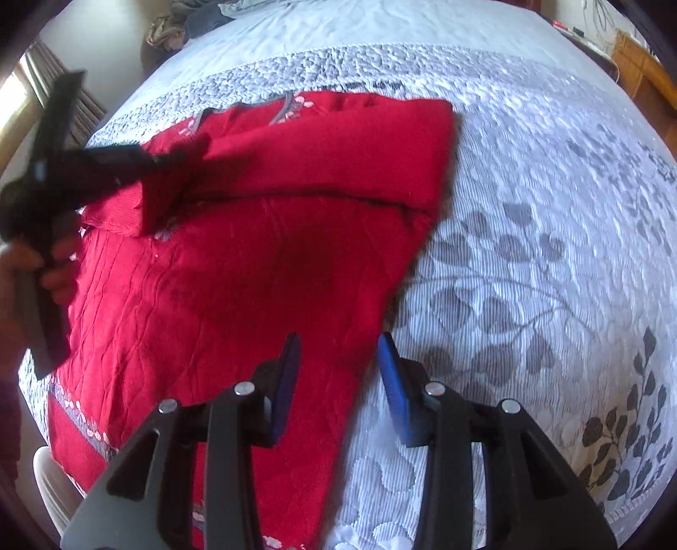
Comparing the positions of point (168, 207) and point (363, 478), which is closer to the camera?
point (363, 478)

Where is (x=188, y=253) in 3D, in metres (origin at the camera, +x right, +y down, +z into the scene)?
(-0.131, -0.021, 0.199)

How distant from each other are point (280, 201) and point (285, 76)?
288 millimetres

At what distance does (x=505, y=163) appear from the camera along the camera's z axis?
176 millimetres

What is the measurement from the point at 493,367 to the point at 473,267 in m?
0.064

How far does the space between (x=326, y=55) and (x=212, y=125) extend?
234 millimetres

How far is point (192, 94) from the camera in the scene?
36.8 cm

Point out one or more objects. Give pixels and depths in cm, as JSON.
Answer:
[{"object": "red sweater", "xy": [237, 270], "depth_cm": 18.4}, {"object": "quilt", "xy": [529, 236], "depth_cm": 14.7}]

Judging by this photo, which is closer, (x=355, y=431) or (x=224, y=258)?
(x=355, y=431)

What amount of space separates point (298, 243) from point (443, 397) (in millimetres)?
142

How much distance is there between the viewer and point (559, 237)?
0.139m

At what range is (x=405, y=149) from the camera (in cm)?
19.6

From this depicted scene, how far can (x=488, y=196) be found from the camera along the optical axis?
6.62 inches

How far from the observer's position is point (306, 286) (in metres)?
0.168

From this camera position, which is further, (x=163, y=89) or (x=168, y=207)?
(x=163, y=89)

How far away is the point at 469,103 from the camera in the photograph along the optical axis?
0.217 meters

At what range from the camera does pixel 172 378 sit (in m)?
0.154

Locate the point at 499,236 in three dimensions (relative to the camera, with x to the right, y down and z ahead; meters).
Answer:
(0.111, -0.029, 0.154)
